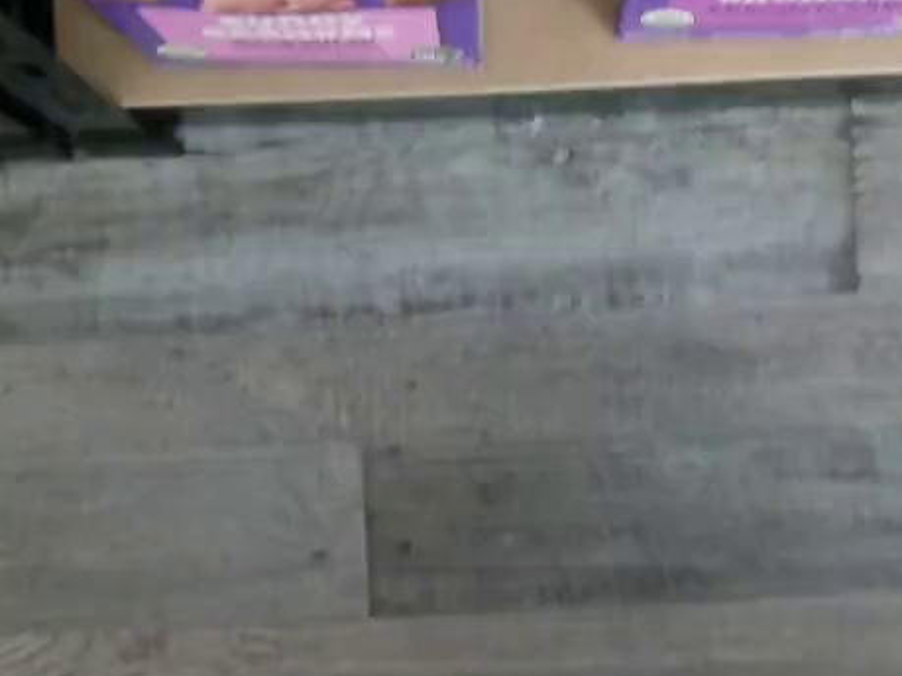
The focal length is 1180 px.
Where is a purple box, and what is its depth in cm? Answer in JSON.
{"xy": [183, 20], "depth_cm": 43.0}
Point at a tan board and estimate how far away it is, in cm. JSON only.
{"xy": [549, 28], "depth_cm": 49.8}
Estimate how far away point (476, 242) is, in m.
0.573
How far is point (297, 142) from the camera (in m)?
0.577
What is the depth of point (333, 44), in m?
0.458
